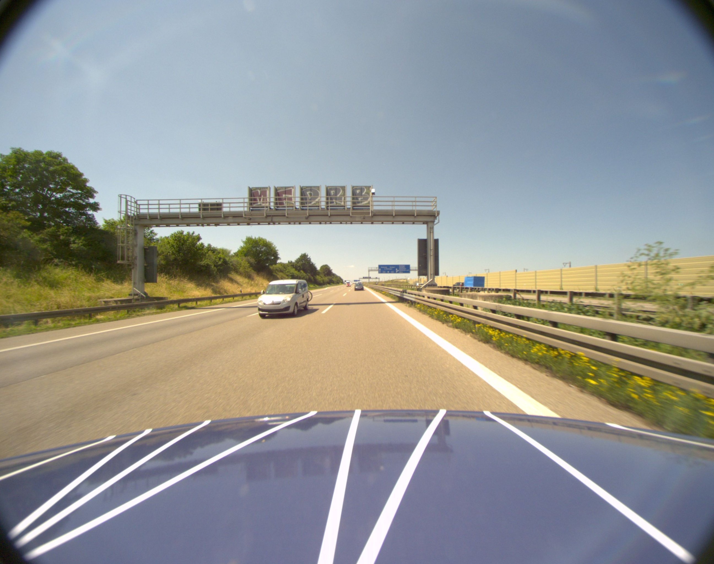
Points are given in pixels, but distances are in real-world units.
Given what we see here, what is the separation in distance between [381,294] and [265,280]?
29219 millimetres

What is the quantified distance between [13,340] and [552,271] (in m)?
48.7

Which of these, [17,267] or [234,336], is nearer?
[234,336]

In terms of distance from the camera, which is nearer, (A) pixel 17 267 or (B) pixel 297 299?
(B) pixel 297 299

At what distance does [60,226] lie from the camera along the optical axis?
19142 millimetres

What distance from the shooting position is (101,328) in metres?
11.1

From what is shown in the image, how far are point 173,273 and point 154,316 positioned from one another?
14.3 m

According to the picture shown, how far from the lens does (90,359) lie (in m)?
6.17

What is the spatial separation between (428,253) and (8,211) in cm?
2989

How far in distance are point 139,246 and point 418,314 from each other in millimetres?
19871

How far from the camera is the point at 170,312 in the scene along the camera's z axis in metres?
16.3

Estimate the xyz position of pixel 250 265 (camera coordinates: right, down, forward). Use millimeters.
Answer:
(-22010, -3956, 51059)

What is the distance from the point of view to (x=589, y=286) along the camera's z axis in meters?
30.3

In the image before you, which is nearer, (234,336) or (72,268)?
(234,336)

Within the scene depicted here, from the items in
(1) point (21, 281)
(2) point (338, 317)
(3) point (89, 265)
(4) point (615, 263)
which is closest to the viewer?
(2) point (338, 317)

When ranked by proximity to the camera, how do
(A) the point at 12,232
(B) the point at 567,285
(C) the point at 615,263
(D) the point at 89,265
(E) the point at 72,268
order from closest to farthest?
(A) the point at 12,232, (E) the point at 72,268, (D) the point at 89,265, (C) the point at 615,263, (B) the point at 567,285

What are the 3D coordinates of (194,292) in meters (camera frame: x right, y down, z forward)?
(-16.44, 0.80, 25.06)

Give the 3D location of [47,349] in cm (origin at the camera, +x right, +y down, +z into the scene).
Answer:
(-915, 189, 737)

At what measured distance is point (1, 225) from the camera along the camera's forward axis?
1457 centimetres

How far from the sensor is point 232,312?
16.1 meters

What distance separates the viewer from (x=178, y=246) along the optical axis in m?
28.5

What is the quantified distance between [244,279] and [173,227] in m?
24.6

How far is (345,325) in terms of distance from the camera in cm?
988
